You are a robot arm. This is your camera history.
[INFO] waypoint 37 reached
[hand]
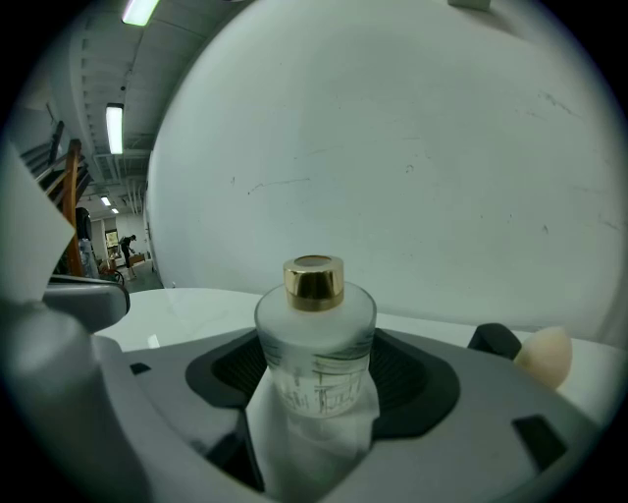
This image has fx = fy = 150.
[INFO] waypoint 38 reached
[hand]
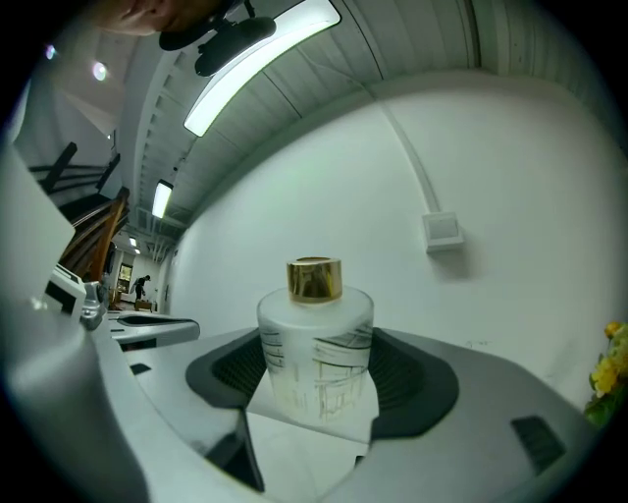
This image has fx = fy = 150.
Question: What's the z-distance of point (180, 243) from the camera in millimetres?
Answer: about 2050 millimeters

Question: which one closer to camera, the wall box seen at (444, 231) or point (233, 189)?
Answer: the wall box seen at (444, 231)

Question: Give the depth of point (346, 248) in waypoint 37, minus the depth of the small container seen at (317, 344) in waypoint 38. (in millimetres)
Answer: 137 millimeters

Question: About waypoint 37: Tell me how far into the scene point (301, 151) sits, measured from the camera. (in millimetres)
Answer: about 187 millimeters

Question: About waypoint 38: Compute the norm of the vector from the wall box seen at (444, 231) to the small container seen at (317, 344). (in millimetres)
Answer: about 400 millimeters

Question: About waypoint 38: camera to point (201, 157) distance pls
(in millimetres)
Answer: about 1102 millimeters

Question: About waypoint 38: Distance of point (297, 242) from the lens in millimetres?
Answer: about 582 millimeters

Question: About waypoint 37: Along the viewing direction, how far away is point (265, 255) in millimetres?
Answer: about 273 millimeters

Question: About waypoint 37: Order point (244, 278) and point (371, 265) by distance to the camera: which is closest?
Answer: point (371, 265)

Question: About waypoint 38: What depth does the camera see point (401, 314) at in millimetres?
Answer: about 329 millimeters

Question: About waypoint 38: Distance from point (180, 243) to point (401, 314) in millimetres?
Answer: about 3155 millimeters

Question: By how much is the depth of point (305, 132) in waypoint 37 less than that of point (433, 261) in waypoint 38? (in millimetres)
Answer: 147 millimeters

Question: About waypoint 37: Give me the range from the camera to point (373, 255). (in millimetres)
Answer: about 180 millimeters

